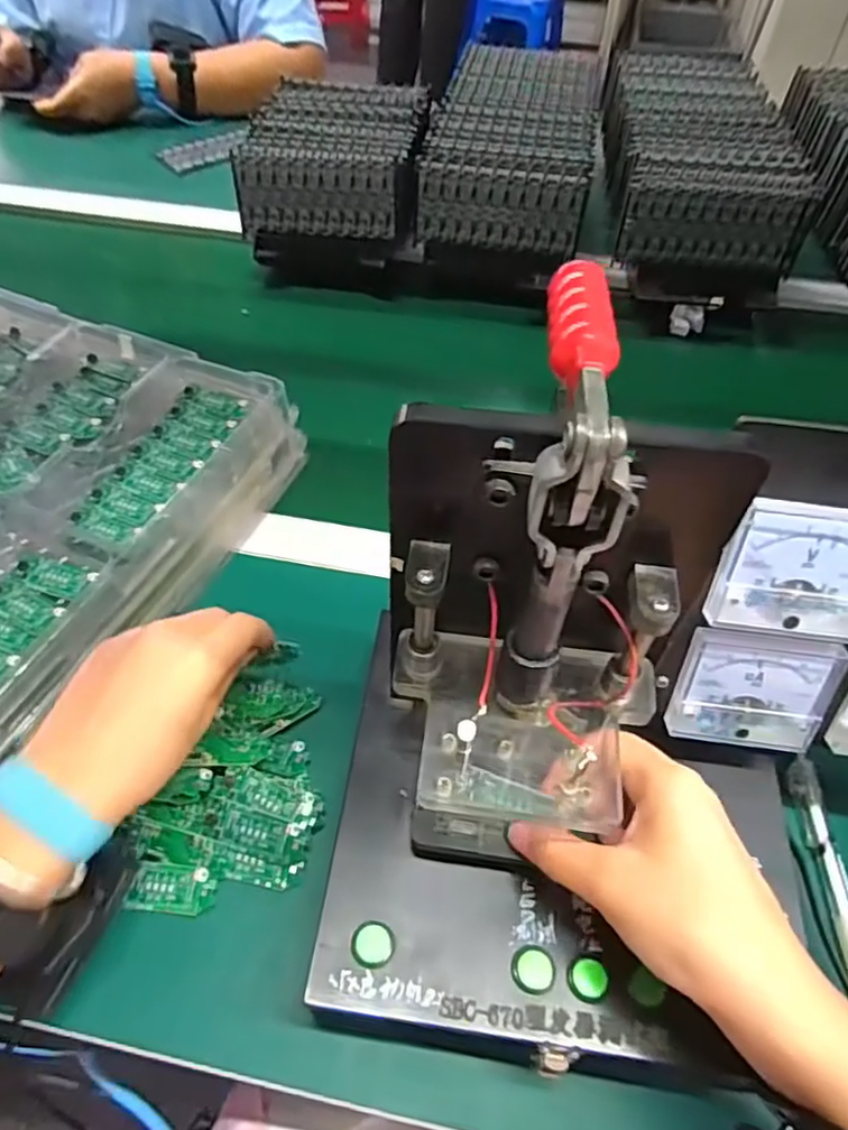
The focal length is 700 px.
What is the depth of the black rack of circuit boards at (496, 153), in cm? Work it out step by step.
Edges: (507, 48), (507, 255)
Actual span: about 23.3 cm
Span in the image = 255 - 48 = 207 px
Depth = focal length * actual span / span in the image = 700 * 23.3 / 207 = 78.8 cm
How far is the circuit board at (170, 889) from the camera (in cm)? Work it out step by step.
Edges: (130, 885), (214, 895)
Actual span: about 4.5 cm
Span in the image = sqrt((214 - 130)^2 + (895 - 885)^2) = 85 px
Depth = focal length * actual span / span in the image = 700 * 4.5 / 85 = 37.1 cm
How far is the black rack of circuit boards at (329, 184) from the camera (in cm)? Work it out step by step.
Edges: (327, 81), (328, 283)
Actual span: about 22.0 cm
Span in the image = sqrt((328 - 327)^2 + (283 - 81)^2) = 202 px
Depth = focal length * actual span / span in the image = 700 * 22.0 / 202 = 76.2 cm
